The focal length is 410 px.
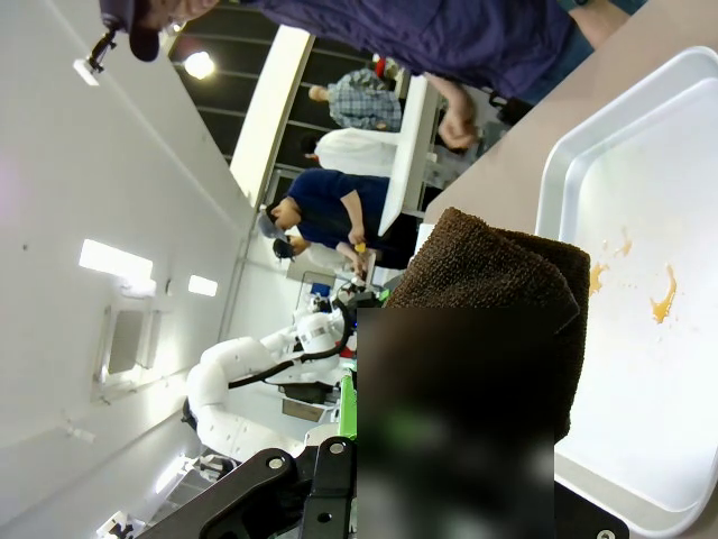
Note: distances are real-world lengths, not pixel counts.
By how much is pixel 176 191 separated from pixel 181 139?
17.89 inches

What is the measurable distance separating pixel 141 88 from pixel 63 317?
1.527 metres

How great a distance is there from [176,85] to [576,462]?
3.244 metres

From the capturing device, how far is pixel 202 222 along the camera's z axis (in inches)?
158.27

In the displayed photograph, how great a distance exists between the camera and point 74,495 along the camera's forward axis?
7.012ft

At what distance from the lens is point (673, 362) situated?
233 mm

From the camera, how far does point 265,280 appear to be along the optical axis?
565.7cm

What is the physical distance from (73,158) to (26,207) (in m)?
0.422

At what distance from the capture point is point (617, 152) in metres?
0.348

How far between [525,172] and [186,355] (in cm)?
441.0

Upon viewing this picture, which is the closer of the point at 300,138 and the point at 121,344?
the point at 121,344

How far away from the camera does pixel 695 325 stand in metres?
0.219

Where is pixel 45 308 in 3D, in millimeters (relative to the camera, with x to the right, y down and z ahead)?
(-1737, 171, 1796)

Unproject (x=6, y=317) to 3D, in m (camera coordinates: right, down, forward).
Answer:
(-1.744, 0.197, 1.474)

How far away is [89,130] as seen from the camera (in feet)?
6.075

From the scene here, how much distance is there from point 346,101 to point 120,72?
81.94 inches

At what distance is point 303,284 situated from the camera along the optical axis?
224.78 inches

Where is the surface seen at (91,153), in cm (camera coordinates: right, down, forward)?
(-154.3, -71.4, 193.5)

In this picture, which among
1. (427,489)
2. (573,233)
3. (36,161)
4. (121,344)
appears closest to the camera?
(427,489)

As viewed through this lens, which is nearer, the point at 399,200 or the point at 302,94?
the point at 399,200

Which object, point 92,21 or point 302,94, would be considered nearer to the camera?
point 92,21

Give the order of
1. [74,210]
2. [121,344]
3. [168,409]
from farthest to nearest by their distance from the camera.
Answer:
1. [168,409]
2. [121,344]
3. [74,210]

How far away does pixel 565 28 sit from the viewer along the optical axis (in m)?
0.530
